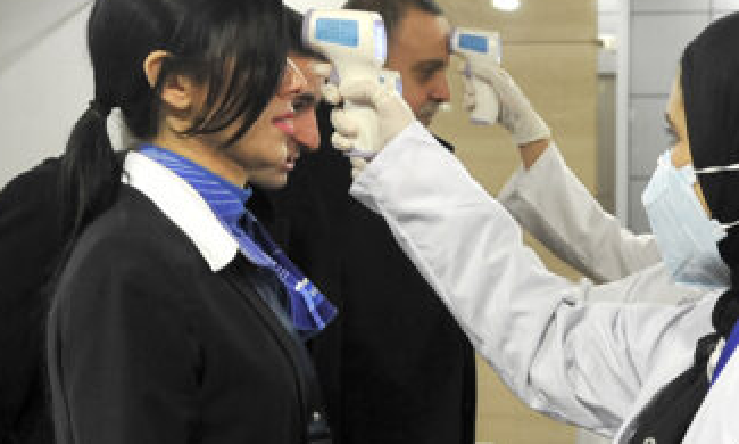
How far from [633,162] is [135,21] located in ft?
31.8

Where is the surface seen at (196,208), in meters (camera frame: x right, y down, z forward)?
(-0.17, -0.01, 1.51)

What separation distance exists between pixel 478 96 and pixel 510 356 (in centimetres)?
78

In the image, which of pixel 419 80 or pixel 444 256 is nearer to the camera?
pixel 444 256

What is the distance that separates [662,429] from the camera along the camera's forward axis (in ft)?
4.18

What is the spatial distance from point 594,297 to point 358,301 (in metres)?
0.32

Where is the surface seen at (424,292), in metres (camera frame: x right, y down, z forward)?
(0.07, 0.10, 2.03)

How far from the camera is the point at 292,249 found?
1989 millimetres

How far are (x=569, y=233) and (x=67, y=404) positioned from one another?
3.71ft

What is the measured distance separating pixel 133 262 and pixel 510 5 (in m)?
4.78

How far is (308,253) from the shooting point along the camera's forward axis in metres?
2.00

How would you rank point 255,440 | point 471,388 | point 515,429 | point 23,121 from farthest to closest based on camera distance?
point 23,121
point 515,429
point 471,388
point 255,440

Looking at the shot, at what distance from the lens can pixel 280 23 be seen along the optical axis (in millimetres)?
1591

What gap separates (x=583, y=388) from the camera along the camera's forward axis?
157cm

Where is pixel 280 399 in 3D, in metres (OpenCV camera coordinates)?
(-0.09, 0.18, 1.47)

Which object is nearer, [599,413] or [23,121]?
[599,413]

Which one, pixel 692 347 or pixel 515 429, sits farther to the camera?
pixel 515 429

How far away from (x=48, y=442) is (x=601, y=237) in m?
1.00

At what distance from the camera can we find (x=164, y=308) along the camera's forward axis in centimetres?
142

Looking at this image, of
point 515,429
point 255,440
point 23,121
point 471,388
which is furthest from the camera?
point 23,121

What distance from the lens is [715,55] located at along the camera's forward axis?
1241mm

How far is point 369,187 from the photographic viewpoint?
1611 mm

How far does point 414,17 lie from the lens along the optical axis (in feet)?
7.54
